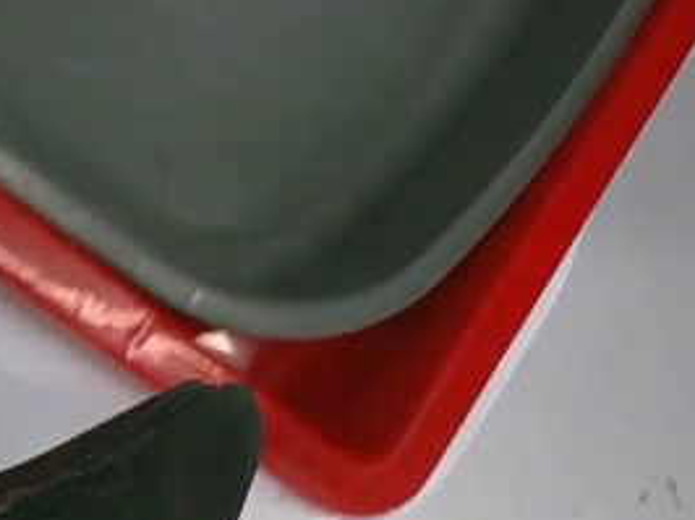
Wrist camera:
Pixel column 215, row 359 has a depth from the camera of 222 mm.
The depth at pixel column 667, row 178 is 468 mm.
The distance from pixel column 424, row 293 to pixel column 667, row 178 is 254 mm.
Comparing pixel column 246, row 176 with pixel column 615, row 458, the object at greater depth is pixel column 615, row 458.
